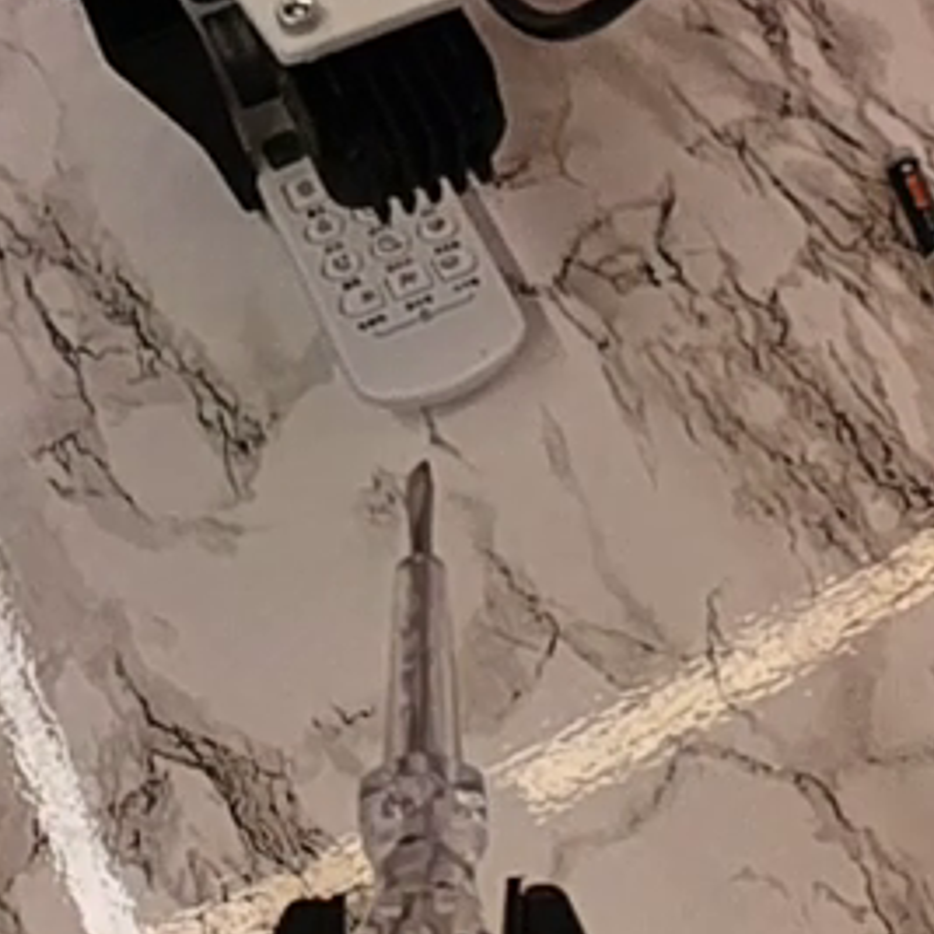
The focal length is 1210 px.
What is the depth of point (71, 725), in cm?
28.1
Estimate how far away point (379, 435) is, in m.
0.30
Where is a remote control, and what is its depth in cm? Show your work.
Position in the image: (425, 323)
Edges: (316, 306), (477, 229)
Span in the image = √((477 − 316)² + (306 − 229)²) = 178 px
Physical span ≈ 4.6 cm
Distance = focal length × physical span / span in the image = 1210 × 4.6 / 178 = 31.3 cm
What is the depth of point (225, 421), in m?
0.31
